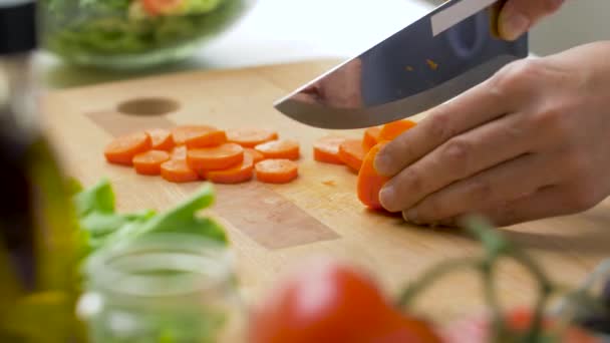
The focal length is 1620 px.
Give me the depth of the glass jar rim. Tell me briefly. It's roughly 0.699 metres from the lens.
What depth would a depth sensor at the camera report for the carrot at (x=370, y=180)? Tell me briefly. Approximately 1.006 metres.
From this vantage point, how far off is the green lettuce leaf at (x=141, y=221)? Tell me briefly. Estimated at 0.892 metres.
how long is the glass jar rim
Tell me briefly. Best guess, 0.063 metres.
